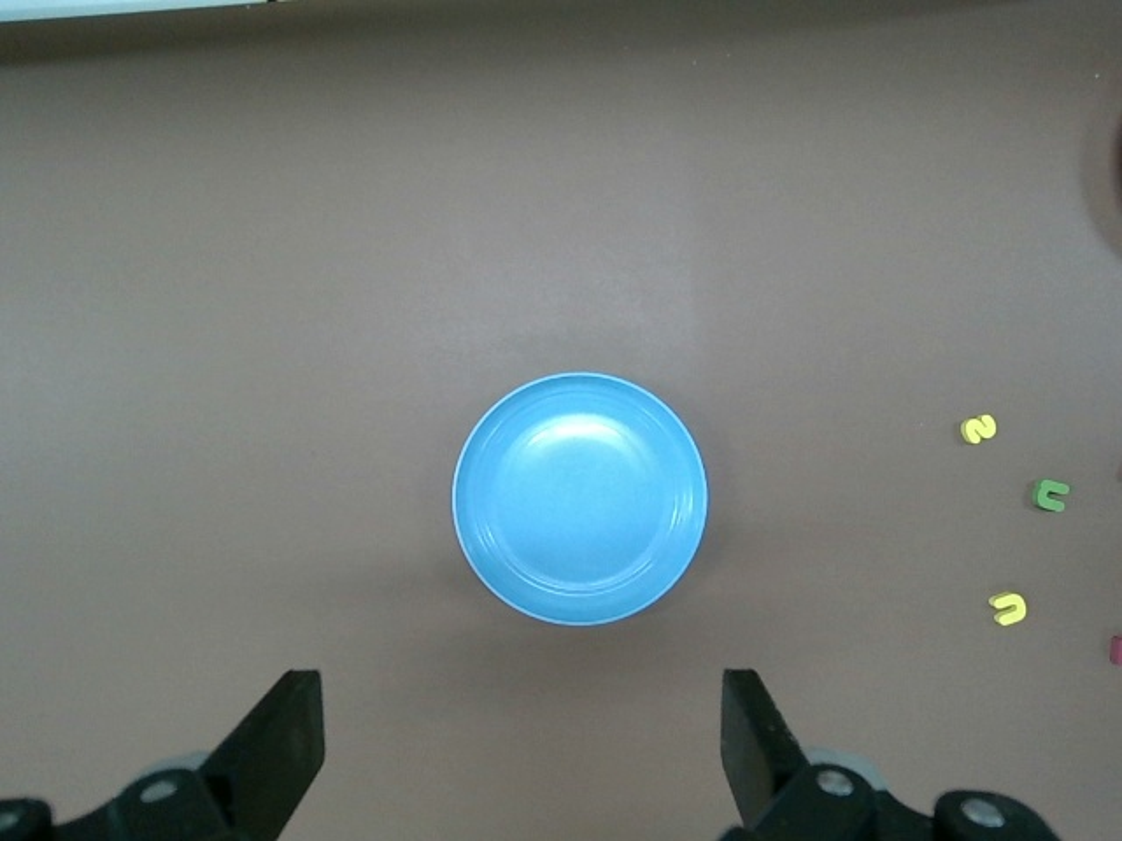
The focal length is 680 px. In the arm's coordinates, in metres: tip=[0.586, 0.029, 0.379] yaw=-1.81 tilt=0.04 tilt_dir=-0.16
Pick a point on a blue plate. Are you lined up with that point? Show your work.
Blue plate: pixel (579, 486)
Where the gripper would land: (556, 483)
Gap right in the image: about 0.018 m
Gap up in the image: about -0.002 m
Image right, in the arm's axes = (cos(yaw), sin(yaw)) = (cos(-1.81), sin(-1.81)) = (-0.237, -0.972)
Image up, in the arm's axes = (-sin(yaw), cos(yaw)) = (0.972, -0.237)
Move = gap right * image right + gap up * image up = 0.018 * (-0.237, -0.972) + (-0.002) * (0.972, -0.237) = (-0.006, -0.017) m
Goal = tip + move = (0.586, 0.029) + (-0.006, -0.017) = (0.580, 0.012) m
Length of the move = sqrt((-0.006)^2 + (-0.017)^2) = 0.018 m
Lined up (within 0.02 m)? 0.018 < 0.02, so yes
